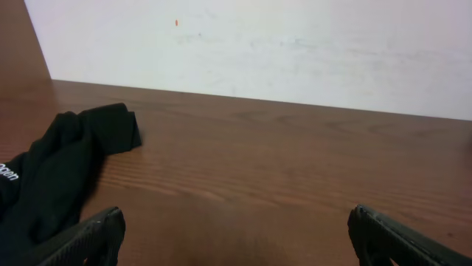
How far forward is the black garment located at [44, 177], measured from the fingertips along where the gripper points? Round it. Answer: roughly 15 cm
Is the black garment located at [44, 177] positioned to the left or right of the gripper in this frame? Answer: left
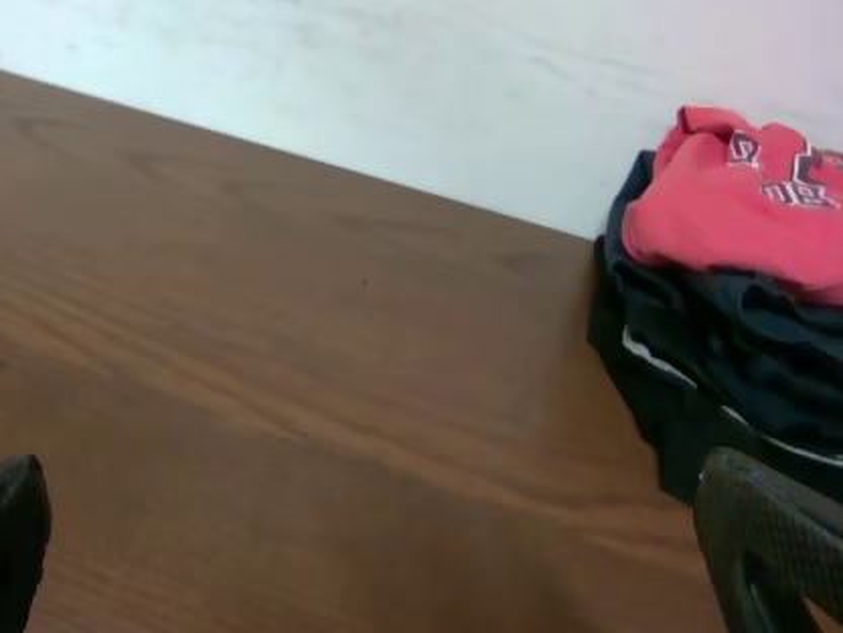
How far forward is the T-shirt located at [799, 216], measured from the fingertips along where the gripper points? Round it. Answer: roughly 28 cm
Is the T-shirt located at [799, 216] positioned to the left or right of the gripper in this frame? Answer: right
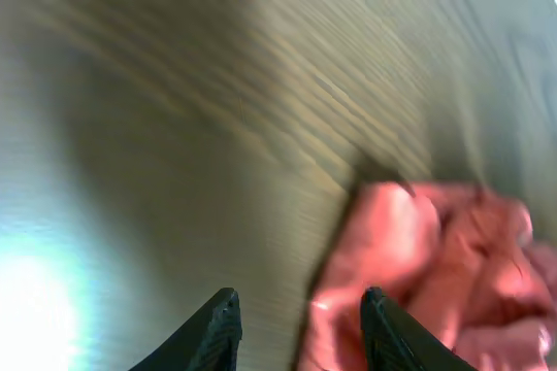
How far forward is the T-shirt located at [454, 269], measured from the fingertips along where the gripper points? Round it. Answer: roughly 11 cm
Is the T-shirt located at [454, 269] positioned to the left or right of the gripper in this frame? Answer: right
